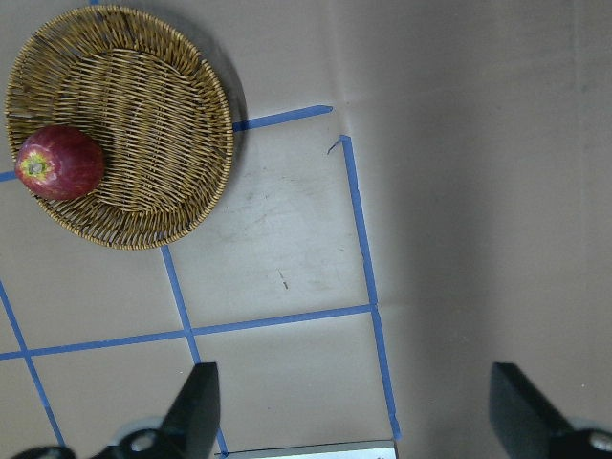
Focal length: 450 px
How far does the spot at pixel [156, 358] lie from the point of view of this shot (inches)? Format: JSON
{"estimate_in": 22.9}
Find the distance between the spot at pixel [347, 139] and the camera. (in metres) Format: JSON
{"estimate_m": 0.479}
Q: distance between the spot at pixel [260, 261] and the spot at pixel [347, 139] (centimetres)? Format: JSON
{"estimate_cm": 17.5}
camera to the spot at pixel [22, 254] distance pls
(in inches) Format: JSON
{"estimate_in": 21.9}
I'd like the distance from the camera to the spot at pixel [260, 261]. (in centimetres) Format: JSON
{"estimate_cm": 52.9}
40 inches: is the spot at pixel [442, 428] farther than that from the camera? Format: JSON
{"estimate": false}
